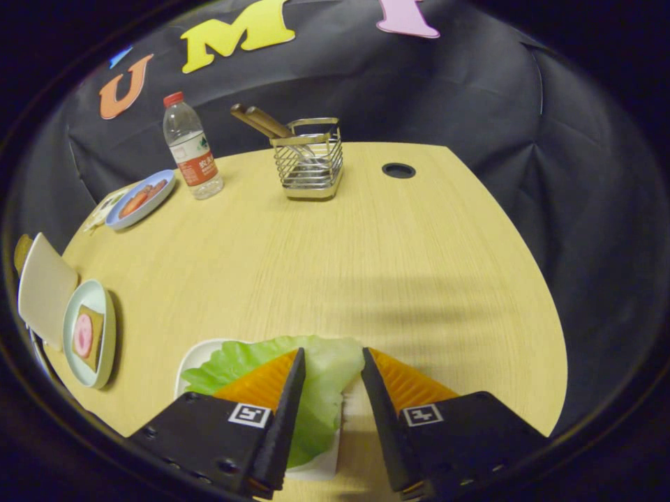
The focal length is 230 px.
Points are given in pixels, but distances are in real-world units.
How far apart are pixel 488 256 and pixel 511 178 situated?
59.2 centimetres

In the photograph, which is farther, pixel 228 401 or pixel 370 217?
pixel 370 217

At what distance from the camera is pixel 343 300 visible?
0.192m

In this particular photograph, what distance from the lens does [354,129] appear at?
0.538 m

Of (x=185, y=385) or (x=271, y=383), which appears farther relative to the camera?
(x=185, y=385)

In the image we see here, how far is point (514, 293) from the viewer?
172mm

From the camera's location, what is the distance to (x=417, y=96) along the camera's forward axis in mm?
430

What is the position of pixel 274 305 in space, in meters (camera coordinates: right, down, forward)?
(-0.054, 0.056, 0.192)

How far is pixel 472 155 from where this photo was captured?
0.545 metres

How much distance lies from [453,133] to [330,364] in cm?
70.6

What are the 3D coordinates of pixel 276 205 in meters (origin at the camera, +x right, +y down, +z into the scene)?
(-0.084, -0.075, 0.307)

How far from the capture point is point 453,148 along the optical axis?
541mm

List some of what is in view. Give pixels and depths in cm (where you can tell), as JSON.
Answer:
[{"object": "wire utensil holder", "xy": [310, 164]}, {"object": "square bread slice", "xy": [96, 338]}, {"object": "pale round plate", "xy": [72, 362]}, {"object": "white tray", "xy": [195, 359], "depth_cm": 14.7}, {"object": "water bottle", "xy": [191, 148]}, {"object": "leafy greens", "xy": [320, 380], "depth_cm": 12.1}]

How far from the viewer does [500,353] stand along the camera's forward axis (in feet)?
0.435

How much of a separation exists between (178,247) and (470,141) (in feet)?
2.541

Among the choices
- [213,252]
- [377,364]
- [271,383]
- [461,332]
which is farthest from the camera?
[213,252]

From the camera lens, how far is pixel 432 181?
1.066ft

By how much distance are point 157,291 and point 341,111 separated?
613mm
